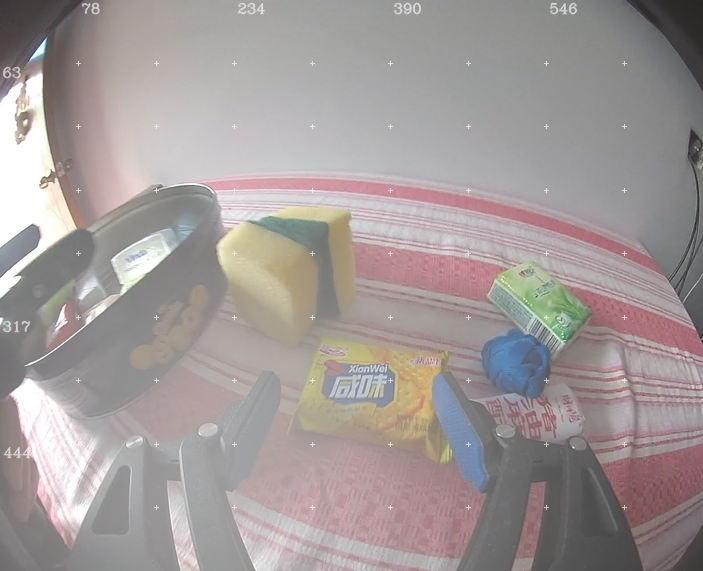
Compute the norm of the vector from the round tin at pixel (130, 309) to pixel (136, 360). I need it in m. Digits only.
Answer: 0.03
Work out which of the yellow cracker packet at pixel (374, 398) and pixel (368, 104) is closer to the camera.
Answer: yellow cracker packet at pixel (374, 398)
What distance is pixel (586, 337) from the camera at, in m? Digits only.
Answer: 0.14
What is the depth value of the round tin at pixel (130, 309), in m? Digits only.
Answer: 0.11
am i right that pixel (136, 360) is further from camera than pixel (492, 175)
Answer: no
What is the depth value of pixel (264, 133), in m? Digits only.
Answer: 0.35
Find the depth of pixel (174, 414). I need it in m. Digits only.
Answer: 0.12
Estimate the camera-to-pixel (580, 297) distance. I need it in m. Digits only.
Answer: 0.17
